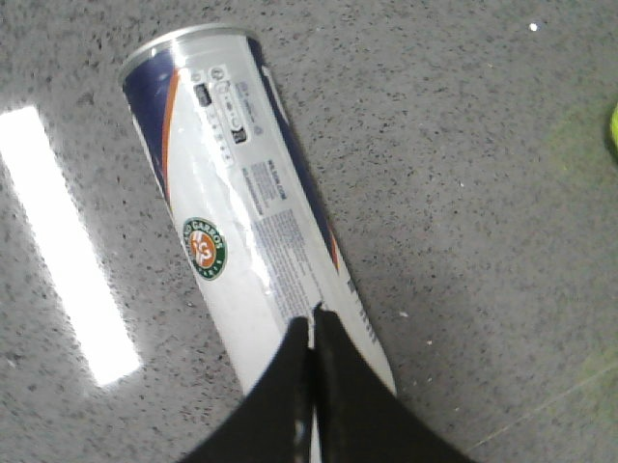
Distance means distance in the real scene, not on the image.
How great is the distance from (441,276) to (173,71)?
0.679ft

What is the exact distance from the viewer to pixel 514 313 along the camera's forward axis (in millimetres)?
322

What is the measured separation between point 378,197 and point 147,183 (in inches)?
5.60

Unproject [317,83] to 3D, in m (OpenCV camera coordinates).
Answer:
(0.007, -0.088, 0.306)

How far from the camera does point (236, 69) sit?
21.4 cm

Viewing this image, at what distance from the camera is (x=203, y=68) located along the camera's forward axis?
208 mm

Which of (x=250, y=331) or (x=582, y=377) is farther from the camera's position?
(x=582, y=377)

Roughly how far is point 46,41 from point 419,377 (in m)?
0.298

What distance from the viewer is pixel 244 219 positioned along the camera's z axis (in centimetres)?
21.3

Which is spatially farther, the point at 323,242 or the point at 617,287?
the point at 617,287

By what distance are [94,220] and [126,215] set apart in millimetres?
17

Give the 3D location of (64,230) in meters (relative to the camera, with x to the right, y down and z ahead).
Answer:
(-0.133, 0.005, 0.264)

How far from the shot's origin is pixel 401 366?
30.1 centimetres

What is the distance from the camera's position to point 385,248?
30.6 centimetres

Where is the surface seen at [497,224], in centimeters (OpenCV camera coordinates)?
(13.1, 0.3, 32.6)

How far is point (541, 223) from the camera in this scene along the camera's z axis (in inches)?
13.12

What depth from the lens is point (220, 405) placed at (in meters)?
0.274

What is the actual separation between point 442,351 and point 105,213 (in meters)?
0.223

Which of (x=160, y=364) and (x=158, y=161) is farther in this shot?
(x=160, y=364)

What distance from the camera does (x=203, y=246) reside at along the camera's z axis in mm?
220

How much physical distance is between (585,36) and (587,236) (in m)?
0.150

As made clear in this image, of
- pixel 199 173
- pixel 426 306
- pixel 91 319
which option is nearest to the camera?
pixel 199 173

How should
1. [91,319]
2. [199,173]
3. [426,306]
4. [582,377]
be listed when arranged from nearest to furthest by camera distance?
[199,173] → [91,319] → [426,306] → [582,377]
